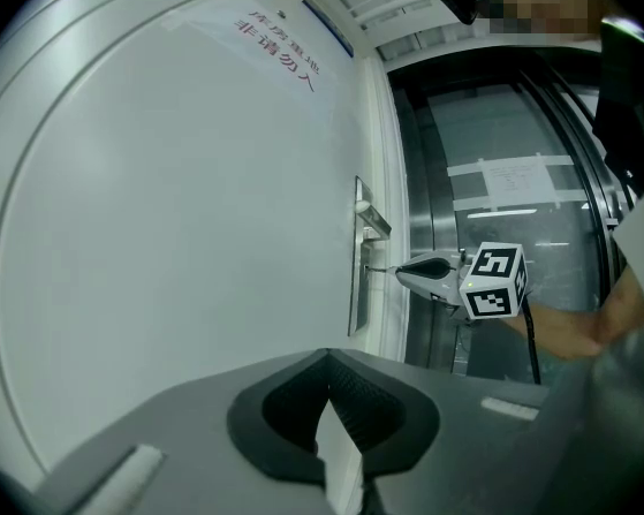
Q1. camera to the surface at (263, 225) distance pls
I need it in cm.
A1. 18.7 centimeters.

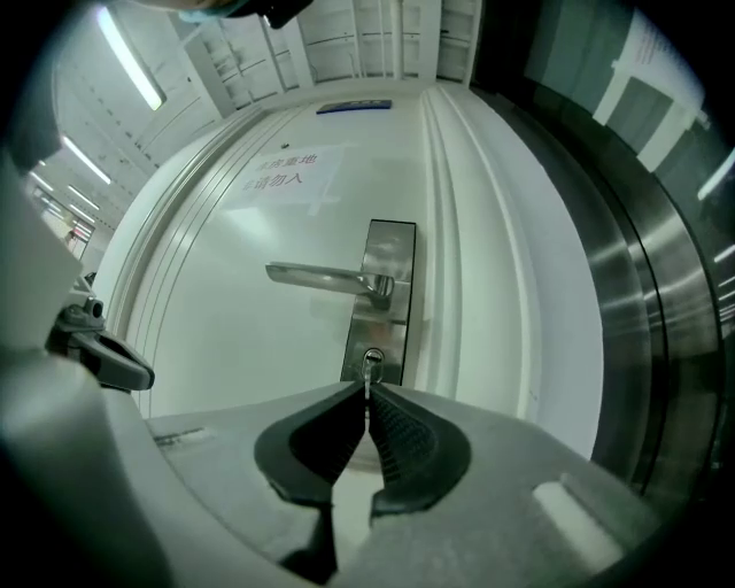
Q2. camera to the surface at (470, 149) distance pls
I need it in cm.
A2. 24.1 centimeters.

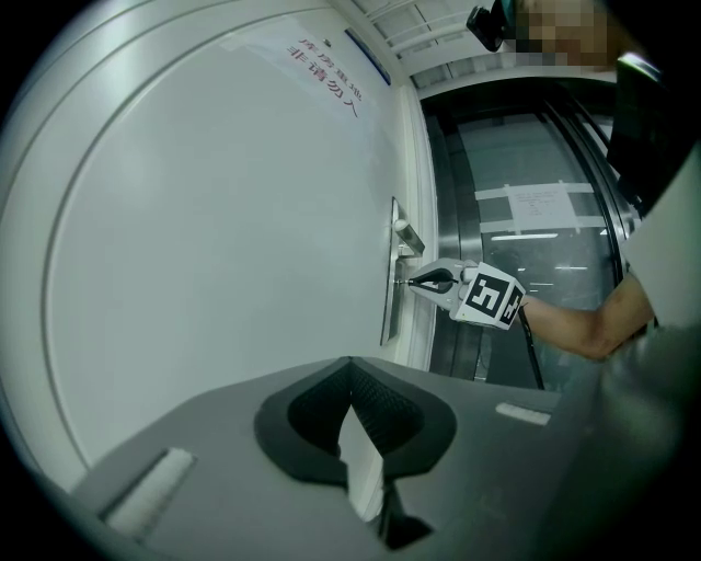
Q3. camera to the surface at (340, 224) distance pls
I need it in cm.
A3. 23.0 centimeters.

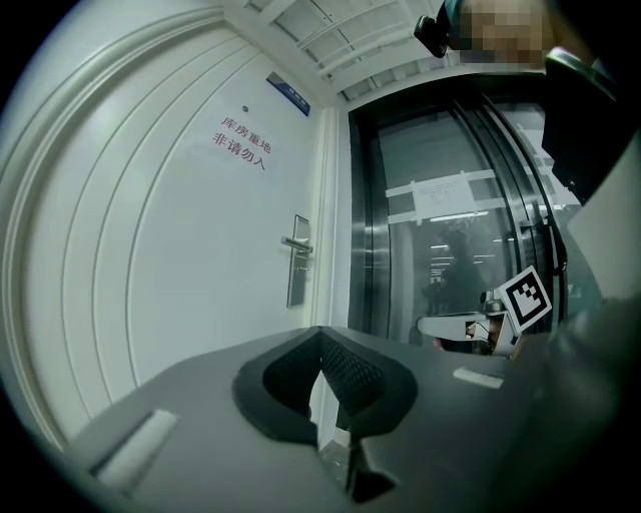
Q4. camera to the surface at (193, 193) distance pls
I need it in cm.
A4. 28.4 centimeters.

